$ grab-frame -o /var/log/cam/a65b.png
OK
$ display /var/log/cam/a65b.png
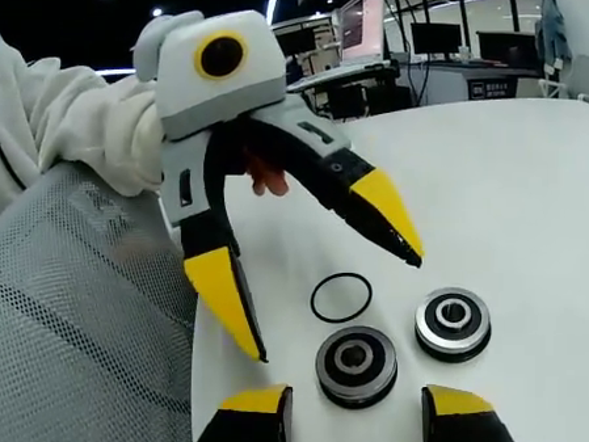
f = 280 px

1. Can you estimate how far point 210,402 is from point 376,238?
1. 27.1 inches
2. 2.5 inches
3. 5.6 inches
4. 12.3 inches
3.
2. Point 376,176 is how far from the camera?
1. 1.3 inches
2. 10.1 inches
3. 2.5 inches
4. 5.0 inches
4.
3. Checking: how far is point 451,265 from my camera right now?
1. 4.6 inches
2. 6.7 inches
2.
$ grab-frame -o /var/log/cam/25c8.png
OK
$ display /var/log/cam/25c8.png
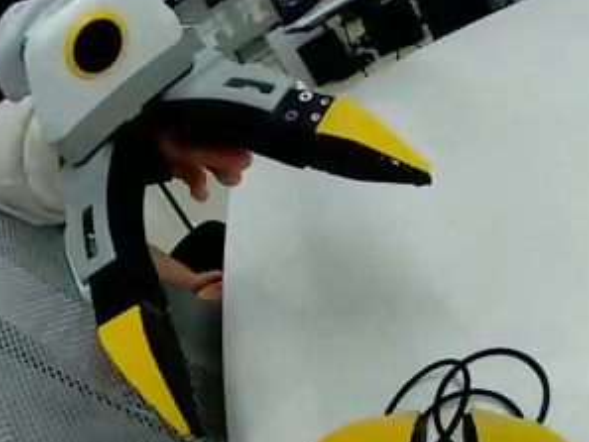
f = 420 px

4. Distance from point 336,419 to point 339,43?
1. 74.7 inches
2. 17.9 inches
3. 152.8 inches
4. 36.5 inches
3.
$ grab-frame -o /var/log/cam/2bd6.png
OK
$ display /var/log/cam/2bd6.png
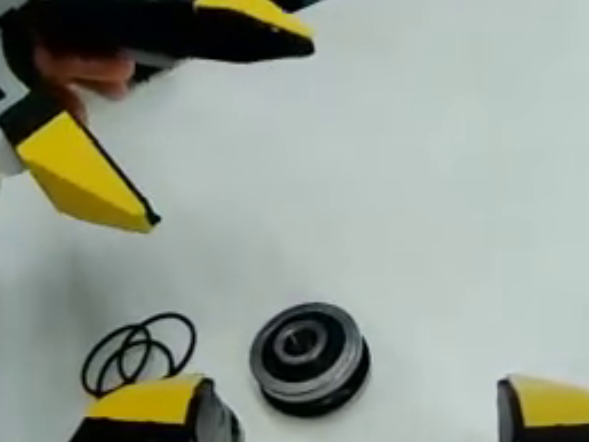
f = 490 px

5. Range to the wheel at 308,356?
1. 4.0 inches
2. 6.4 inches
2.
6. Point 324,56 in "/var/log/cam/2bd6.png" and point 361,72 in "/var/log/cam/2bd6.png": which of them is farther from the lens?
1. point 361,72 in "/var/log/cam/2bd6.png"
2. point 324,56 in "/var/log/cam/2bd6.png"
2.
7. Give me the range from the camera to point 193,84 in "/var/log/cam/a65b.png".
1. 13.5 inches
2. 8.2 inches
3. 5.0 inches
3.
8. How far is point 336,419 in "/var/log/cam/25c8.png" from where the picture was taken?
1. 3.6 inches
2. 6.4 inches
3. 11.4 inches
2.
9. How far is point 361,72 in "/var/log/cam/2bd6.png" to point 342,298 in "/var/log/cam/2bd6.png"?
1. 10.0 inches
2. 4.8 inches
1.
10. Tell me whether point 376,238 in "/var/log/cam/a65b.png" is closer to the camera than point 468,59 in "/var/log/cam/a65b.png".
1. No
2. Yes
2.
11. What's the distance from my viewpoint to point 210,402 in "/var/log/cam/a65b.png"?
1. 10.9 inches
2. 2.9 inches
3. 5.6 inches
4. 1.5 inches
3.
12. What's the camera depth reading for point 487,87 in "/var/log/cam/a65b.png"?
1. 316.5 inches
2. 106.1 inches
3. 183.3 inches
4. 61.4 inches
4.
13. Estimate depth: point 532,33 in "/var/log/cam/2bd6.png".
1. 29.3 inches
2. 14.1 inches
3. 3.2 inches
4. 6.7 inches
2.
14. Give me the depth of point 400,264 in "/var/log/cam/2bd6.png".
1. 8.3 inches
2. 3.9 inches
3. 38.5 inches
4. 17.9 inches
1.
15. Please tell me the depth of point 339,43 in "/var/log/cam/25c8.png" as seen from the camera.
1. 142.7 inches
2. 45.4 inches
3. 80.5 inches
1.
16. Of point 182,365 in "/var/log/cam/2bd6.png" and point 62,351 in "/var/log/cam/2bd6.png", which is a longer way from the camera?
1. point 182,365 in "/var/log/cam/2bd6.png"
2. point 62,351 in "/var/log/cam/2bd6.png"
2.
